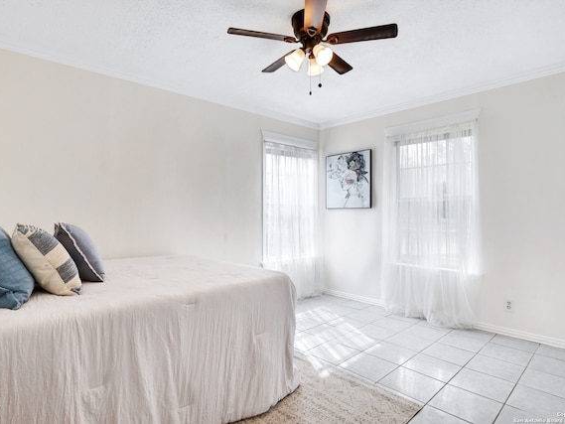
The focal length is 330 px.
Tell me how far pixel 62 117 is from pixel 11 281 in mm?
1829

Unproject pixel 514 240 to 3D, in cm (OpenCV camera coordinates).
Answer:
(228, 28, 326)

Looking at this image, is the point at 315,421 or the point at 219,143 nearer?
the point at 315,421

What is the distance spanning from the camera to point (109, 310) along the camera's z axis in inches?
58.9

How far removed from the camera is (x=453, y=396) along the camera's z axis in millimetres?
2203

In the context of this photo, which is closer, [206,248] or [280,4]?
[280,4]

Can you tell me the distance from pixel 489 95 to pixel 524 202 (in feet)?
3.74

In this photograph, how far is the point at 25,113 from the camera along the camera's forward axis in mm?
2596

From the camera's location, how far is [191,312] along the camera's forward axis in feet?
5.71

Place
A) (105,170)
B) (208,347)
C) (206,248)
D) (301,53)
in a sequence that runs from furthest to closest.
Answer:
(206,248) → (105,170) → (301,53) → (208,347)

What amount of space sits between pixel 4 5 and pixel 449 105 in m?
3.96

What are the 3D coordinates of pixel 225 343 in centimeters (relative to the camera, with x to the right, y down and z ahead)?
(-32, 73, 185)

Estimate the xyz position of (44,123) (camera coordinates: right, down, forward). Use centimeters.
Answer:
(-193, -72, 268)

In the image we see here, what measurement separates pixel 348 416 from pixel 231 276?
109cm

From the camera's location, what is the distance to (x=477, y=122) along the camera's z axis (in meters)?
3.48

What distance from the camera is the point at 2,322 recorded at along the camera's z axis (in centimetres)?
127

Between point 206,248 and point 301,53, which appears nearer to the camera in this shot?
point 301,53

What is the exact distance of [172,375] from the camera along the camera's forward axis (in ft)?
5.43

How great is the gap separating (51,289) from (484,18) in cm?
307

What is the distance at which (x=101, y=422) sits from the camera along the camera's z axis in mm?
1438

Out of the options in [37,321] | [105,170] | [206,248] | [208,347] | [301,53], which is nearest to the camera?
[37,321]

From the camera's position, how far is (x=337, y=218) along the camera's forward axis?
4.80 meters

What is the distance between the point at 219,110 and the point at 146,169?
3.70 ft
